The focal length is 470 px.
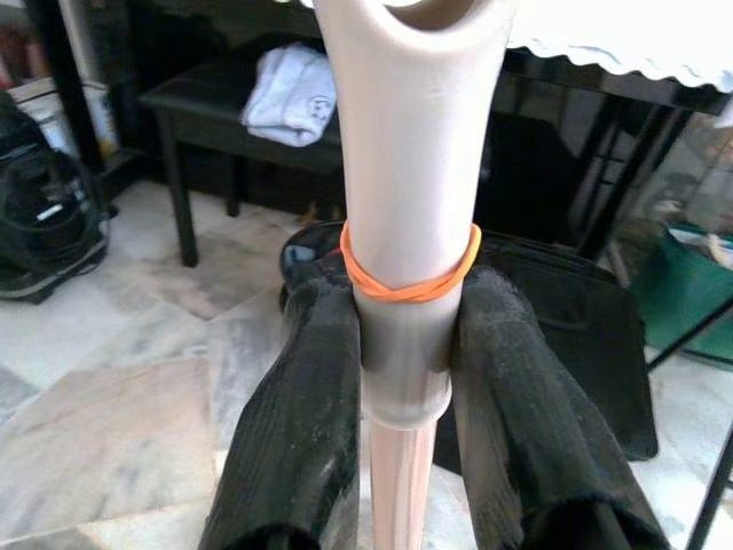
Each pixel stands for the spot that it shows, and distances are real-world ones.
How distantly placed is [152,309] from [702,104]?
1.19 metres

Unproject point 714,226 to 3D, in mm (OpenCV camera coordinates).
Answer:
(972, -138, 1293)

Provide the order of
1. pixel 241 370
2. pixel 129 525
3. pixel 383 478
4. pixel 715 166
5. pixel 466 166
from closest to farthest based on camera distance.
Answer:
1. pixel 466 166
2. pixel 383 478
3. pixel 129 525
4. pixel 241 370
5. pixel 715 166

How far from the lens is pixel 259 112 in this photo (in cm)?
85.0

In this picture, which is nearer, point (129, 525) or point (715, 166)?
point (129, 525)

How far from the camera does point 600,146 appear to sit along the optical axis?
3.484 feet

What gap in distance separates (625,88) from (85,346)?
3.852 ft

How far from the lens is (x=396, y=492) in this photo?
0.437 ft

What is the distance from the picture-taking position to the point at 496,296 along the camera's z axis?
0.08 m

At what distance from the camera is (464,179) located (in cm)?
6.7

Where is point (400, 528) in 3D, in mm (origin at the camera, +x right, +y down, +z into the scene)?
(10, 79, 144)

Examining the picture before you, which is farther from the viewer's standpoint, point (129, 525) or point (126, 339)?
point (126, 339)

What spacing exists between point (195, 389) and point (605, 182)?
103.9 centimetres

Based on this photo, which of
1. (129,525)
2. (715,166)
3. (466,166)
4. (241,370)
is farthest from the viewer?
(715,166)

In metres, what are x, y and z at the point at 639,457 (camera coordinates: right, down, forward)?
(0.418, 0.282, 0.711)

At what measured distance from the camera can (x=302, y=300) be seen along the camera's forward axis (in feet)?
0.30

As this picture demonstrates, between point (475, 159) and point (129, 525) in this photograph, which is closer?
point (475, 159)

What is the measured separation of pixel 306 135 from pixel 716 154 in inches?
41.01

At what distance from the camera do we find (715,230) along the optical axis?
1280 mm

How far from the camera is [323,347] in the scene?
2.92 inches

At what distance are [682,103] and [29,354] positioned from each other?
134.2cm

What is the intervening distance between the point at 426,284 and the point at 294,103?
86.1 centimetres

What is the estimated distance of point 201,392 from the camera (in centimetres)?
94.9
